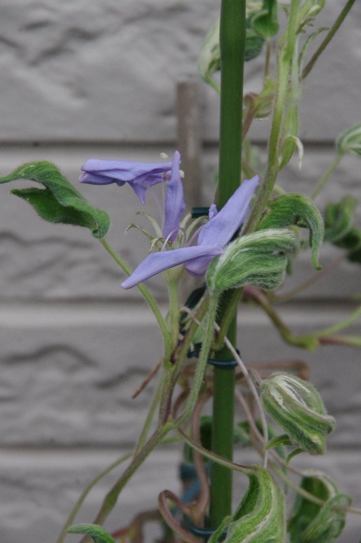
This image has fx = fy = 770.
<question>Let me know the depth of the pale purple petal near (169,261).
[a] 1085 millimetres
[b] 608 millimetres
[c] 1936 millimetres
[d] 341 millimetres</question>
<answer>[d] 341 millimetres</answer>
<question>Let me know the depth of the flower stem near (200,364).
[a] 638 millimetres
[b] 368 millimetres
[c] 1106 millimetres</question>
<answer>[b] 368 millimetres</answer>
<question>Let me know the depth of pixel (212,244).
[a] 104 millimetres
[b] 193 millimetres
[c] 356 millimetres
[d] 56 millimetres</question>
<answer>[c] 356 millimetres</answer>
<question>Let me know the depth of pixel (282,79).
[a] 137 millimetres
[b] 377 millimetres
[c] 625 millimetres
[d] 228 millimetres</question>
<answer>[b] 377 millimetres</answer>
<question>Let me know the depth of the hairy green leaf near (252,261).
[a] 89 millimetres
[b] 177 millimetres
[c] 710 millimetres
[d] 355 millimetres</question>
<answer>[d] 355 millimetres</answer>
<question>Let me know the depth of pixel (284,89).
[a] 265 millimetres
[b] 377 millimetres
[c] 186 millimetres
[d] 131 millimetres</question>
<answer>[b] 377 millimetres</answer>
